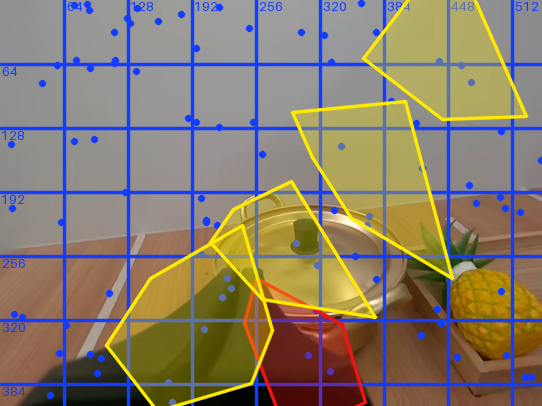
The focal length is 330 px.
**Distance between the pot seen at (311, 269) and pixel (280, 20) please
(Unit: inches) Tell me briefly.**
Roughly 12.0 in.

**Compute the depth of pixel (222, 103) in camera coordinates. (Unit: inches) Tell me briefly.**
17.1 in.

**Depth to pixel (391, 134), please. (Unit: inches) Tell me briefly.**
Somewhere near 18.9 in.

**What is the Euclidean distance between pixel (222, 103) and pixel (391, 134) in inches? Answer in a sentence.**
They're about 9.7 in apart.

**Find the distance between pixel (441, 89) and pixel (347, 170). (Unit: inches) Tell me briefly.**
Approximately 6.7 in.

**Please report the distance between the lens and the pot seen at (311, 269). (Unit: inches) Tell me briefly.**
Depth: 10.6 in.

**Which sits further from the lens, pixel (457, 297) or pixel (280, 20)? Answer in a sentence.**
The farther one is pixel (280, 20).

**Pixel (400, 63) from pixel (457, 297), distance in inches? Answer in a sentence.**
I'd say 12.4 in.

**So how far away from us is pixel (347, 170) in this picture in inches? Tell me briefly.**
19.5 in from the camera.

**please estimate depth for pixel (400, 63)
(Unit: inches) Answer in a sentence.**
Pixel (400, 63) sits about 17.3 in away.

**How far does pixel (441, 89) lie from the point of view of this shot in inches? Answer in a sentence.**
That's 18.1 in.

